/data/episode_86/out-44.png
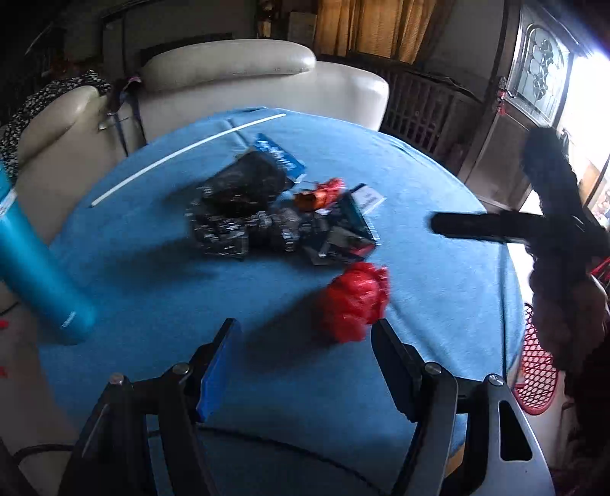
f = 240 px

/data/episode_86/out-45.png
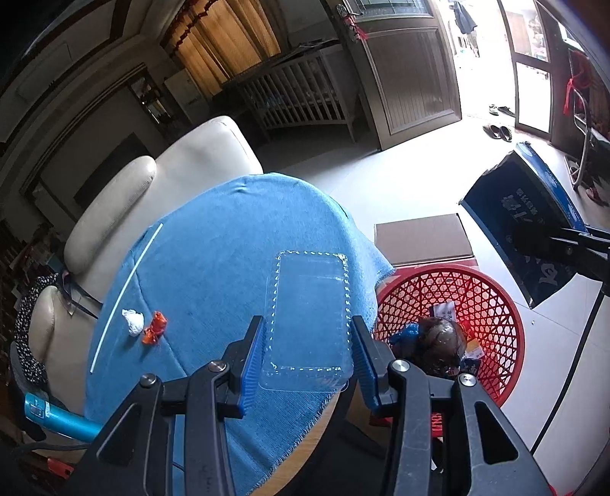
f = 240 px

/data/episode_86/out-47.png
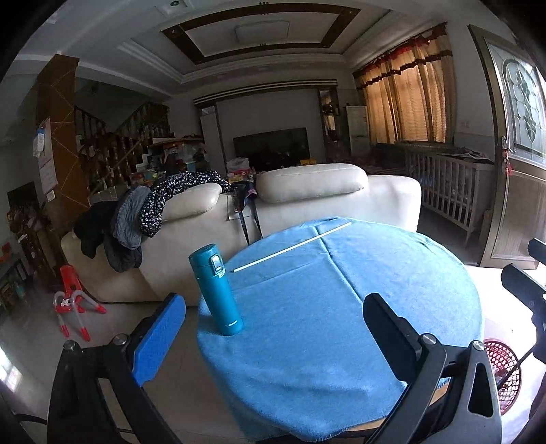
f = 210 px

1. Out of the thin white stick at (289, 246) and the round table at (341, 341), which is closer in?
round table
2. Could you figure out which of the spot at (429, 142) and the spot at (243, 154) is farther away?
spot at (243, 154)
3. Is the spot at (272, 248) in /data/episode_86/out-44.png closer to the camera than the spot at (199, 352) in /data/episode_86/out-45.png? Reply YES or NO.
YES
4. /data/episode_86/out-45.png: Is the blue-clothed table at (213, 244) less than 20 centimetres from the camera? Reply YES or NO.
NO
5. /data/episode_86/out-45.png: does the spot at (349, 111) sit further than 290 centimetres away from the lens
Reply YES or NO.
NO
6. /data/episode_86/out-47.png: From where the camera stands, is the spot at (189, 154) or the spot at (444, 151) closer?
spot at (444, 151)
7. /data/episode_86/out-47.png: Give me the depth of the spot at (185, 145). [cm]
309.8
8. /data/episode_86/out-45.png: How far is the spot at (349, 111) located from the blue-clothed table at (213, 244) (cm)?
167.2
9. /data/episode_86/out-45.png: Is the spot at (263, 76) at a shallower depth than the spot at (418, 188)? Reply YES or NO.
NO
